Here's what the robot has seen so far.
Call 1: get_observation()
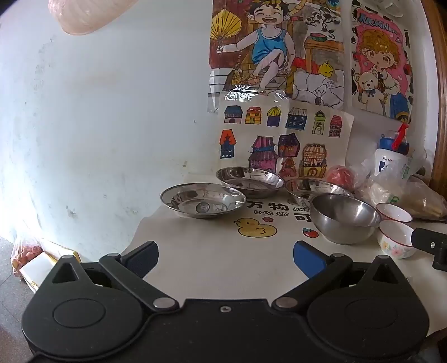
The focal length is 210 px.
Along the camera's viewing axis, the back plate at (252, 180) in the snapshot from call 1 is 52.7 cm out.
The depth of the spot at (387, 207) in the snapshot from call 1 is 34.5 cm.
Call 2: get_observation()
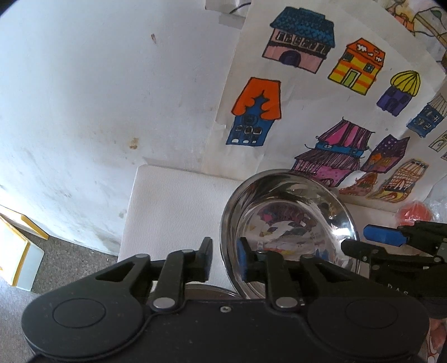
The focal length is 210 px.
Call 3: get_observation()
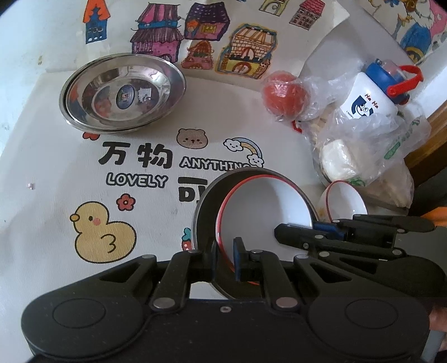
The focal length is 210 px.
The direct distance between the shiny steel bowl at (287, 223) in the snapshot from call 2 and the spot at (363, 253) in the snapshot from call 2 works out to 9.0 cm.
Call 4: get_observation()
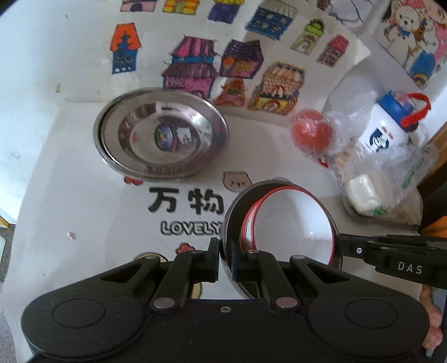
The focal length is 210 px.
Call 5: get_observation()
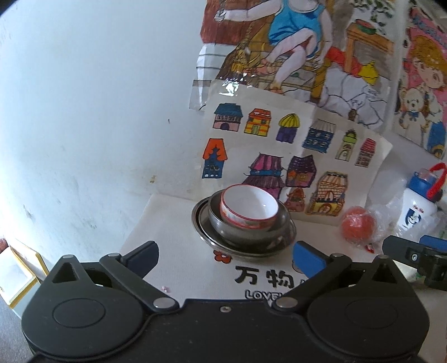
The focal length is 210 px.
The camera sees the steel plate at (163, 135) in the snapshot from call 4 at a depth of 25.6 cm.
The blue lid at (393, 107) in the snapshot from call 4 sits 26.8 cm from the camera.
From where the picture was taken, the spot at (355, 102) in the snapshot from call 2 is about 14.4 cm away.
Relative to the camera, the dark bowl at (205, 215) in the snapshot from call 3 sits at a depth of 15.8 cm.
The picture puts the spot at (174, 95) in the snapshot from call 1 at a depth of 52.2 cm.
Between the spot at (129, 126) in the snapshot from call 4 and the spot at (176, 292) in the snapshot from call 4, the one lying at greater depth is the spot at (129, 126) in the snapshot from call 4.
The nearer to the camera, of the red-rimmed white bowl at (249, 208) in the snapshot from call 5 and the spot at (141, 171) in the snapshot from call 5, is the red-rimmed white bowl at (249, 208) in the snapshot from call 5.
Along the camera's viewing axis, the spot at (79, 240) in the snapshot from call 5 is 51.7 cm out.
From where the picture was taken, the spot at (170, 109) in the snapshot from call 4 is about 27.2 cm away.
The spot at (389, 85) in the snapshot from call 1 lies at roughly 42.8 cm from the camera.
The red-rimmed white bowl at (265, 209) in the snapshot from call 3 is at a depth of 17.2 cm.
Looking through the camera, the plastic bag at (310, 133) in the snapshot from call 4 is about 30.3 cm away.
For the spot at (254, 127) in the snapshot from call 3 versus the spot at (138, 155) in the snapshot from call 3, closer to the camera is the spot at (138, 155) in the snapshot from call 3.
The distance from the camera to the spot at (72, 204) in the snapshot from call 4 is 18.1 cm.
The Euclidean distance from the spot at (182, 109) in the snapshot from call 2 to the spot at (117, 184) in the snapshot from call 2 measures 18.0 cm.
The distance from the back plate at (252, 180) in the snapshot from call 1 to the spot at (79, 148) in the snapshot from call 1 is 61.8 cm.
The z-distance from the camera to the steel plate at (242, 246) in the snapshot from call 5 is 27.5 cm.
